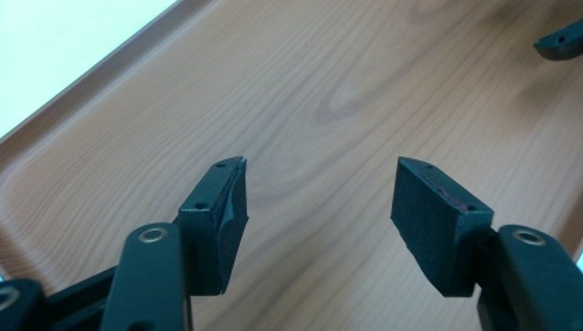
the spot at (255, 137) z distance from camera (cm) = 17.7
more remote of the spot at (533, 270) and the spot at (341, 66) = spot at (341, 66)
3D dist the spot at (493, 178) to the spot at (533, 270) (cm) = 13.2
the spot at (493, 178) z distance from camera (cm) = 17.0
further back: the spot at (314, 66) or the spot at (253, 247) = spot at (314, 66)
the spot at (274, 310) camera depth (cm) = 14.6
d(the spot at (255, 137), the spot at (253, 247)) (cm) = 6.2
